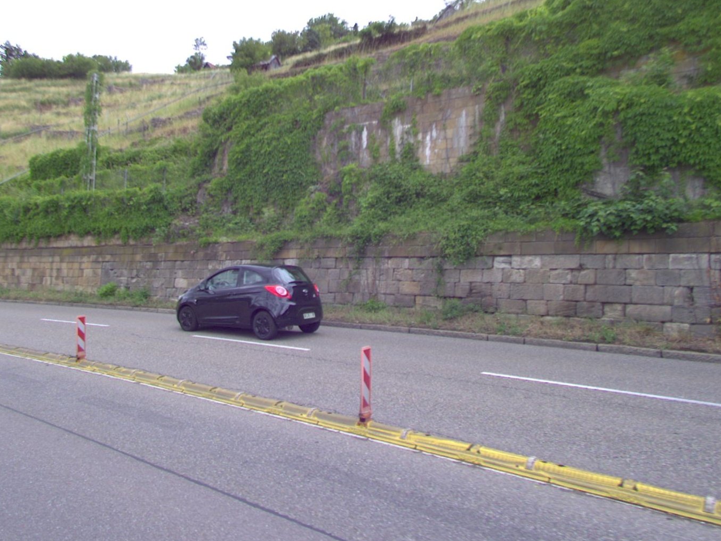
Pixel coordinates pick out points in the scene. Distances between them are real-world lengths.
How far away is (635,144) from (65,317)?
15.6 meters

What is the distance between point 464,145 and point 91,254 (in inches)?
543

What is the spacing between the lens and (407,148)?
14.4 metres

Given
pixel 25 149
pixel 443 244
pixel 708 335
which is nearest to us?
pixel 708 335

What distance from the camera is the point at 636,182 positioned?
1057cm

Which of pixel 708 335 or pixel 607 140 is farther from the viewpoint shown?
pixel 607 140

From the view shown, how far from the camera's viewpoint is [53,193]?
2224 cm

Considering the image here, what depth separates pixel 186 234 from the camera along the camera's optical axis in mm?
17271

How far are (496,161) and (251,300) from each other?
259 inches

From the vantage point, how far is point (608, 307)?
33.6ft

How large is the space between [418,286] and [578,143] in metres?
4.29

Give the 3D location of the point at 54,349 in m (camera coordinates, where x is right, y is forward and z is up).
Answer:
(-5.82, 9.56, -1.46)

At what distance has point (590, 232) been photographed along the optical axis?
1041 cm

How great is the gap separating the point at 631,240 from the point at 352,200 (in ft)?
22.5

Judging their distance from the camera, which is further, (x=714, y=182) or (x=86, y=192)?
(x=86, y=192)

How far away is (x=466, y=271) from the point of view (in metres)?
11.7

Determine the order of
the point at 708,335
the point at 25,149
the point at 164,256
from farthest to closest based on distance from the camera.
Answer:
the point at 25,149
the point at 164,256
the point at 708,335

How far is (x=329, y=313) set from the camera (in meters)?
9.87

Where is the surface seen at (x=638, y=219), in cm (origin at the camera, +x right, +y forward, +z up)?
(475, 981, 88)

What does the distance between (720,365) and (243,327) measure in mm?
7875

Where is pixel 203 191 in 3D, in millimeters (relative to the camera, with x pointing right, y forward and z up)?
(-5438, 17933, 2661)

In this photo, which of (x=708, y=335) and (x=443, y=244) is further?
(x=443, y=244)

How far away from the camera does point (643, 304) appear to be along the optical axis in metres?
9.88
